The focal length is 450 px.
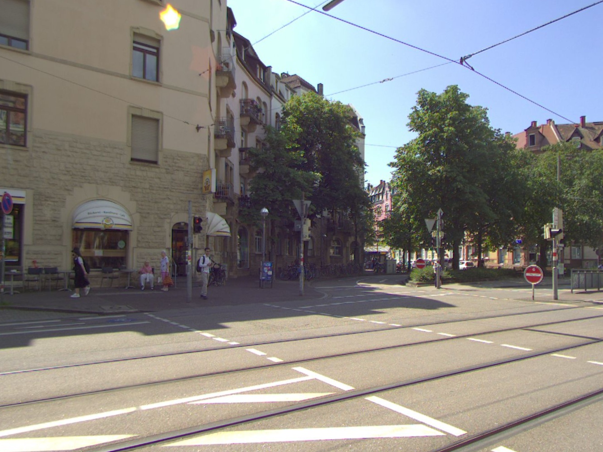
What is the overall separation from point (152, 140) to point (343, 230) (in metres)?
33.2

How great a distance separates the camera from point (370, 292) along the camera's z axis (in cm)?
1832

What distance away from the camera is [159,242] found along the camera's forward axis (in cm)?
1932

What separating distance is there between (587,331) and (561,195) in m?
30.5

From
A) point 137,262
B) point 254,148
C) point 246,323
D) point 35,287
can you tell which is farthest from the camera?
point 254,148

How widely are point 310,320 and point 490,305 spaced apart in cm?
649

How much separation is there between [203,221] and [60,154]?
258 inches

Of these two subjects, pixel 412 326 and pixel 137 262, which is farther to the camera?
pixel 137 262

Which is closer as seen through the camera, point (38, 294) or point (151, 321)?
point (151, 321)

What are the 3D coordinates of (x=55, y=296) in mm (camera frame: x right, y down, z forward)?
(-7755, 2142, 13785)

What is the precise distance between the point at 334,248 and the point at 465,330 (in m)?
51.7

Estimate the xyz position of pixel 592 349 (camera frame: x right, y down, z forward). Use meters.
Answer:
(4.67, 1.92, 7.23)

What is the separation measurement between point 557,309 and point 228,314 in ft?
30.7

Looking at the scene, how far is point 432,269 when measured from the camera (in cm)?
2549

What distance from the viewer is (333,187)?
36039mm

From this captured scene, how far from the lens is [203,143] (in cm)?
2084

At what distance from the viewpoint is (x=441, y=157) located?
102ft

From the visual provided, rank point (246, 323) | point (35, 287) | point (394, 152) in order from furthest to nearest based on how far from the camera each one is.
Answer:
1. point (394, 152)
2. point (35, 287)
3. point (246, 323)

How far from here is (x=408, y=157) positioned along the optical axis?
30.1m

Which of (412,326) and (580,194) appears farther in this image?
(580,194)

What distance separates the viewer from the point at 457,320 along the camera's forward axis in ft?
34.3

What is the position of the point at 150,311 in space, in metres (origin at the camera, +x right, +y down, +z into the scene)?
(-4.31, 2.32, 12.46)

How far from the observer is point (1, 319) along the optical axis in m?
10.7
